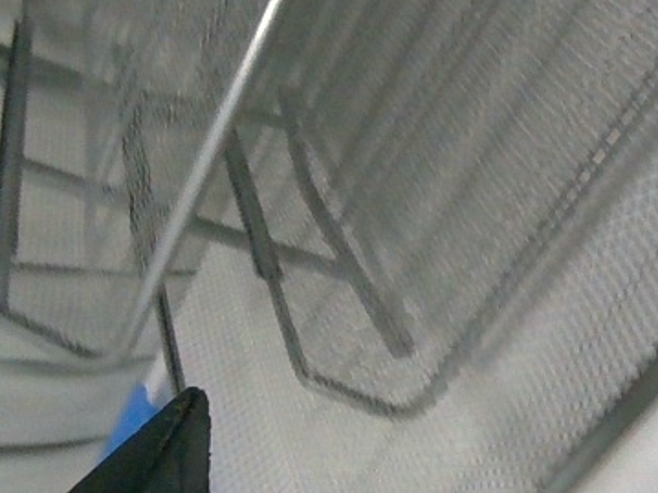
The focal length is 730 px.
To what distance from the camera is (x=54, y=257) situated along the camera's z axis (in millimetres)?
297

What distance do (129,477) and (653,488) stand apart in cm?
21.4

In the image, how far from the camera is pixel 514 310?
0.313m

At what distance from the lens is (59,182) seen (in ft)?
1.091

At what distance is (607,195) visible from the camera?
0.277m

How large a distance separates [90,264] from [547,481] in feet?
0.647

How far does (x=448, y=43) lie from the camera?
0.389 m

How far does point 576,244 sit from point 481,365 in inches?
2.90

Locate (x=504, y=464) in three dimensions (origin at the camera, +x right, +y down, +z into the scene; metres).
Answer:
(0.074, 0.092, 0.303)

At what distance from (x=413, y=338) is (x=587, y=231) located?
4.69 inches

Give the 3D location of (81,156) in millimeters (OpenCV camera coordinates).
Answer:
(-112, -41, 349)

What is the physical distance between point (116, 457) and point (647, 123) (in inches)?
9.50

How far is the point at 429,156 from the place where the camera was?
38.8 cm

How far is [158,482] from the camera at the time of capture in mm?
87

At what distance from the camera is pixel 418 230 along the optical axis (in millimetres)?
384

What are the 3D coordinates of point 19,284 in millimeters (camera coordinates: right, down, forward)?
(-113, 14, 286)

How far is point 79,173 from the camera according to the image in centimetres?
33.9

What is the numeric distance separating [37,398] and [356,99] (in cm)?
44.3
